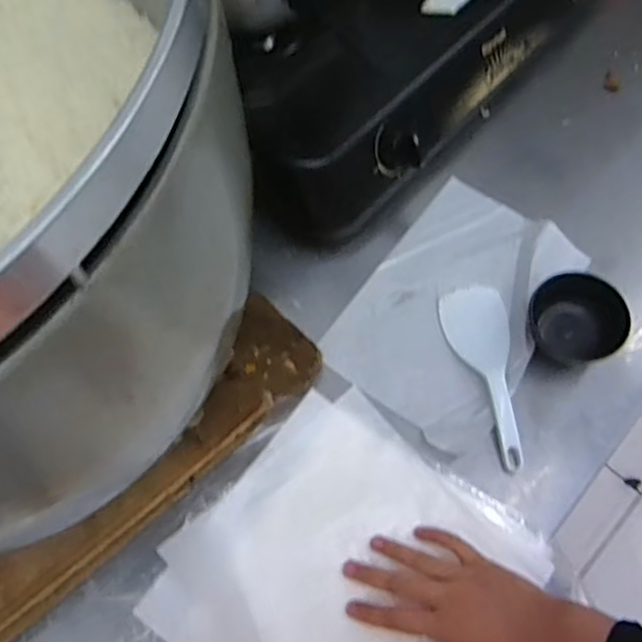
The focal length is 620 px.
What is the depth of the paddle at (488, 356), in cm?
60.1
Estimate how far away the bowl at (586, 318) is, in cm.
61.8
